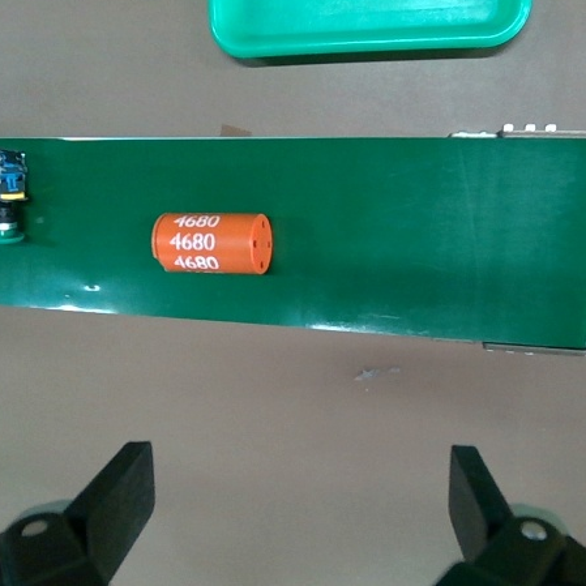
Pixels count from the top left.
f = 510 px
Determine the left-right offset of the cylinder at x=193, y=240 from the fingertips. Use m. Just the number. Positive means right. -0.09
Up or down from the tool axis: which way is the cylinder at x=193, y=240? up
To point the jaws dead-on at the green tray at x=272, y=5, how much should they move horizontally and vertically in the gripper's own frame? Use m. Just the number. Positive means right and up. [-0.04, 0.26]
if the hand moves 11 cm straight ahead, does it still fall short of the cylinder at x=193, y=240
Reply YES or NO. YES
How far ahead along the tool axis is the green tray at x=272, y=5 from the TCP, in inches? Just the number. 12
